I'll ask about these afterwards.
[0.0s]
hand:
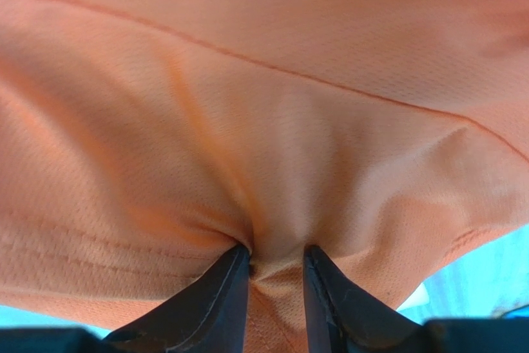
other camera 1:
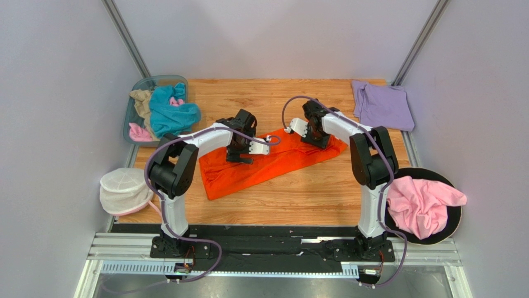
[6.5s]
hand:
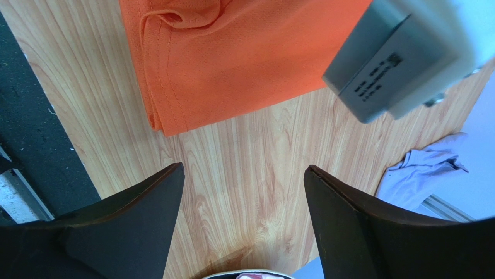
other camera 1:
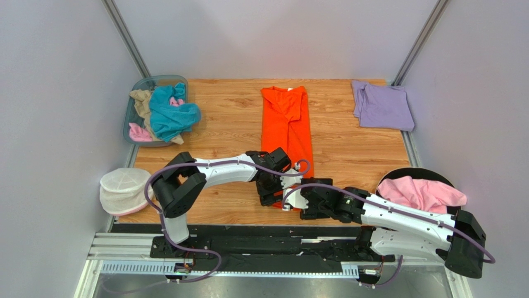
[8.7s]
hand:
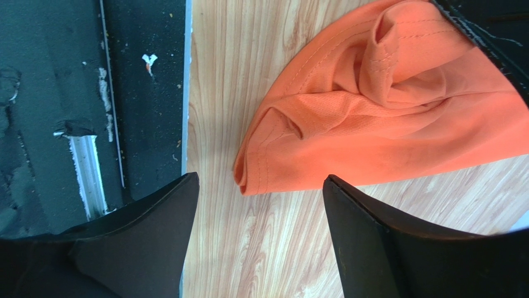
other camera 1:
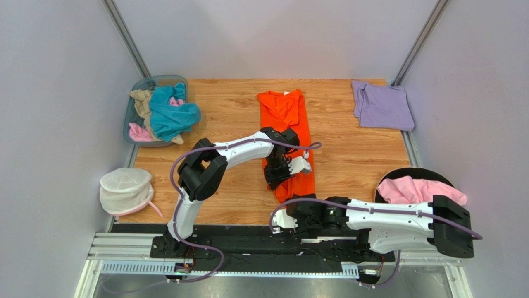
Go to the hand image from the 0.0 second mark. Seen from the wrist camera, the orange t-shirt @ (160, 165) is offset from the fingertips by 0.035 meters to the left.
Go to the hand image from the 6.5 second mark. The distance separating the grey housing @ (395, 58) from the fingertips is 0.096 meters.
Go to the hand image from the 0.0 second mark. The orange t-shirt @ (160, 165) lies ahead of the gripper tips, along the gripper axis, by 0.008 meters.
